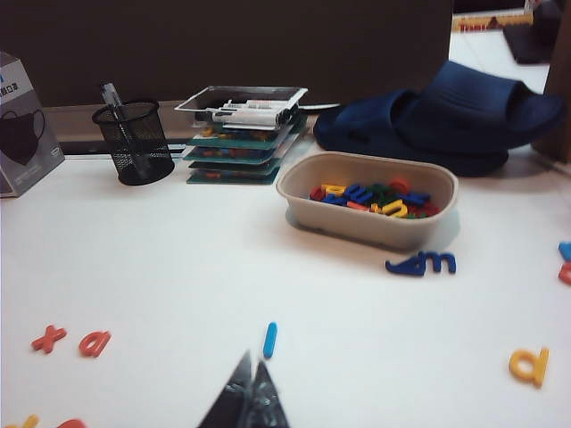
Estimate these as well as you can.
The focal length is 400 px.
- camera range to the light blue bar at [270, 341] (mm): 333
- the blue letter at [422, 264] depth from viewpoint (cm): 38.7
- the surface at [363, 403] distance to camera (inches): 11.3
